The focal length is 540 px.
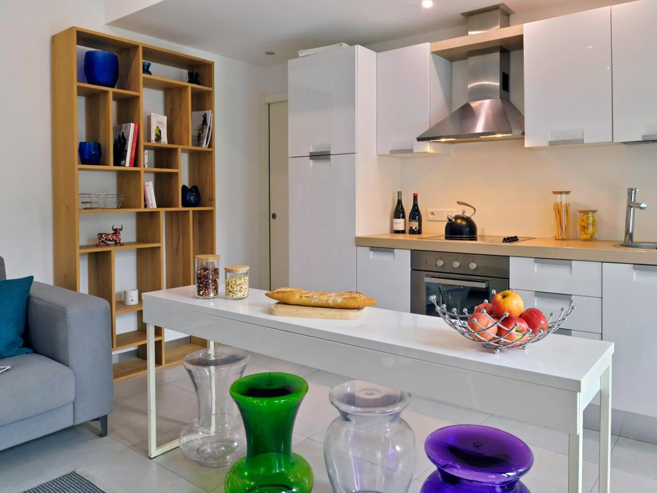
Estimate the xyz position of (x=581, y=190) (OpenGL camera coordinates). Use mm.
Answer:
(1538, 339, -3302)

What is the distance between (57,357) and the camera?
2555 mm

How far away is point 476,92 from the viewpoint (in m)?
3.47

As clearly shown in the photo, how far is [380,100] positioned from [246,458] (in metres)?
2.58

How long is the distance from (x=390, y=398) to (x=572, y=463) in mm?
642

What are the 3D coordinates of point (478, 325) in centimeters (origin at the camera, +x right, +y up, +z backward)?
(40, -21, -144)

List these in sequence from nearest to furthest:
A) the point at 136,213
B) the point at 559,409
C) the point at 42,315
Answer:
the point at 559,409 → the point at 42,315 → the point at 136,213

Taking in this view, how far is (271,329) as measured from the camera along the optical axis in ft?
6.23

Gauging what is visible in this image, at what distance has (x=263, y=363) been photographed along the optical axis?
394cm

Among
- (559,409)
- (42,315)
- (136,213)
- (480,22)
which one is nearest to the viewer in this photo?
(559,409)

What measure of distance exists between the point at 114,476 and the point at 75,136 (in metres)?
2.06

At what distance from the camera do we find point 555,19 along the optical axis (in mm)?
3049

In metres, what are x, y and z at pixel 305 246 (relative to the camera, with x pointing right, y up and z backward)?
(-0.17, 0.00, -3.96)

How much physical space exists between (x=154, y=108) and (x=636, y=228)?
11.1ft

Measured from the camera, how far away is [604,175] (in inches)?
126

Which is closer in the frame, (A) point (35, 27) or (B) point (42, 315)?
(B) point (42, 315)

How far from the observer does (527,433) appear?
2773 mm

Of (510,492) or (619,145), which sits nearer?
(510,492)

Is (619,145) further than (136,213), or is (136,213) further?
(136,213)

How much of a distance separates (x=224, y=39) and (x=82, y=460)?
10.0 feet

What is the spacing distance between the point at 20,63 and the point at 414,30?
2589 mm

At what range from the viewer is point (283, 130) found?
4863 millimetres

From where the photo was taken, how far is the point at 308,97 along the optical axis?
12.8ft
